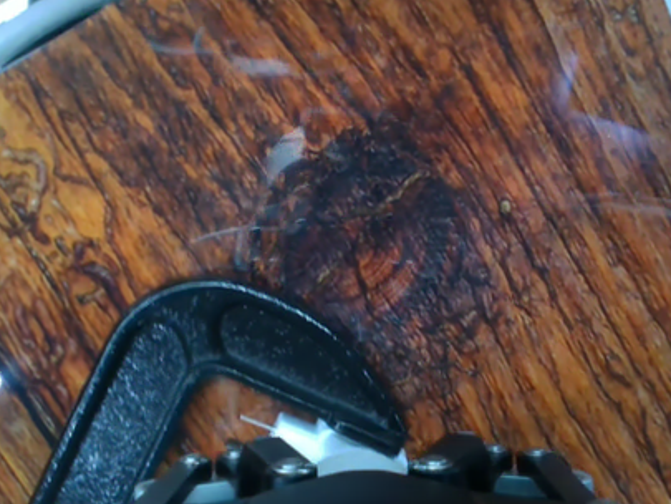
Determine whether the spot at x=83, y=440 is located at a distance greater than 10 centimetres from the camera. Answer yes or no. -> Yes.
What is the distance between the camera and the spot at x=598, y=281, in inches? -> 13.9 inches.
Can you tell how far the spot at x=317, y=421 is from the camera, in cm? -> 35.1 centimetres.
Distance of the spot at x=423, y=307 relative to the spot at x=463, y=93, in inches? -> 4.0 inches.
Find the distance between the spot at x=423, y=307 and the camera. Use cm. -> 35.2 centimetres.
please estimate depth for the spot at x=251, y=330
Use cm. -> 33.7 centimetres.
